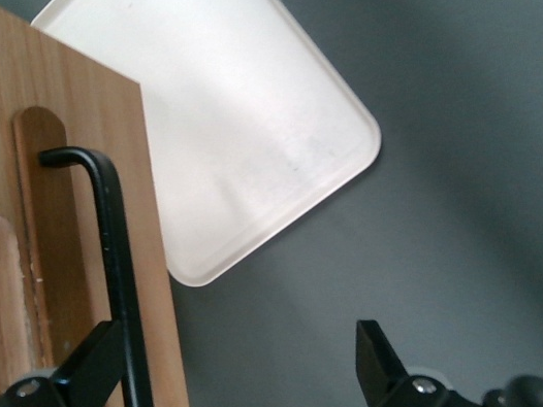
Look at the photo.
dist the spot at pixel (x=26, y=262) to the spot at pixel (x=159, y=285) (cm): 9.3
the spot at pixel (x=460, y=106) distance from viewpoint (cm): 37.6
depth reading for the handle at (x=116, y=255) (cm): 17.6
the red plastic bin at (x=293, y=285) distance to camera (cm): No red plastic bin visible.
